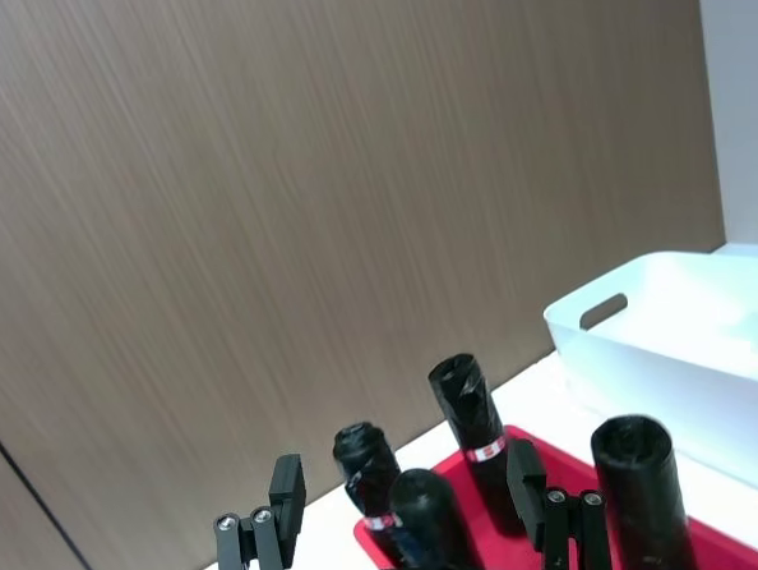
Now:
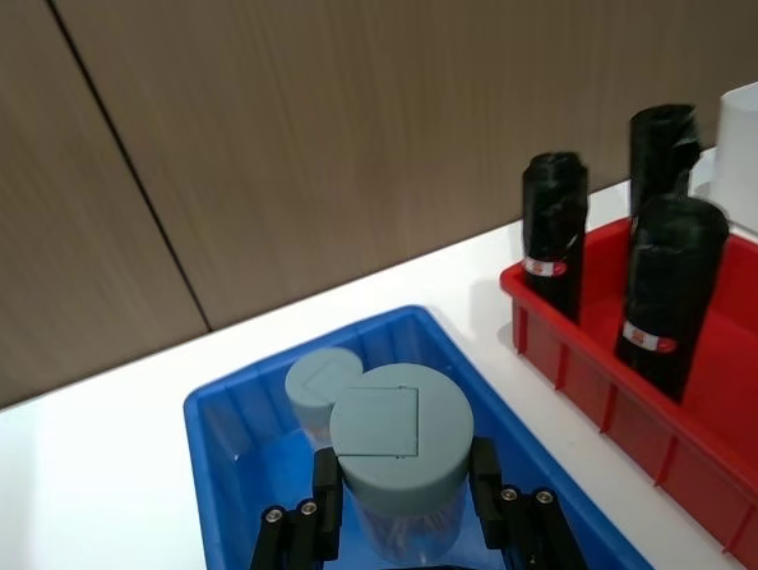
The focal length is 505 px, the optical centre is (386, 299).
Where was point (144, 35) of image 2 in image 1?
[35, 384]
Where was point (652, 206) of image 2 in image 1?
[398, 486]
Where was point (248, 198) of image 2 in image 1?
[144, 487]
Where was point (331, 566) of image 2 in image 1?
out of view
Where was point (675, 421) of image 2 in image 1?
out of view
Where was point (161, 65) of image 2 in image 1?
[51, 402]
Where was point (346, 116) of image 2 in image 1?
[223, 399]
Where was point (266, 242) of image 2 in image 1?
[169, 521]
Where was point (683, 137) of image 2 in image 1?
[464, 387]
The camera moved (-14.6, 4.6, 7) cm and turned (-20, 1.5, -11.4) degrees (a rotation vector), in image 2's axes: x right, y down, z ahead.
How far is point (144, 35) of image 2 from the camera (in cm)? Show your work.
Same point in image 1: (35, 384)
Lens distortion: small
Without the rotation = (35, 384) rotated by (20, -1.5, 11.4) degrees = (13, 130)
Parallax in x = 13 - 144 = -131 px
Pixels from centre = 13 - 386 = -373 px
Depth = (focal length · move right - pixels from centre · move ahead) / parallax = (505 · (-14.6) - (-373) · 7) / (-131) = (-7373 - (-2611)) / (-131) = -4762 / (-131) = 36.4 cm
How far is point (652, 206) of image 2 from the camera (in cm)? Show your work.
Same point in image 1: (398, 486)
Lens distortion: small
Without the rotation = (398, 486) rotated by (20, -1.5, 11.4) degrees = (366, 300)
Parallax in x = 366 - 652 = -286 px
Pixels from centre = 366 - 386 = -20 px
Depth = (focal length · move right - pixels from centre · move ahead) / parallax = (505 · (-14.6) - (-20) · 7) / (-286) = (-7373 - (-140)) / (-286) = -7233 / (-286) = 25.3 cm
